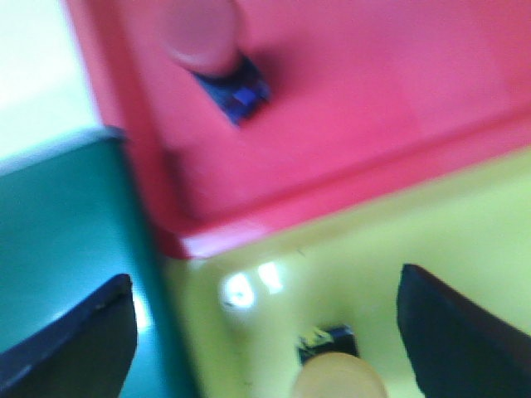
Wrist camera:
The side-to-side move that centers the gripper on the red tray located at (373, 117) is 63 millimeters right.
To line the gripper up with the yellow cap located at (341, 376), it needs to move 27 millimeters right.
Among the yellow tray located at (464, 240) and the red-capped button located at (202, 37), the end effector's fingertips are closer to the red-capped button.
Measured against the claw, the green belt located at (317, 338) lies right.
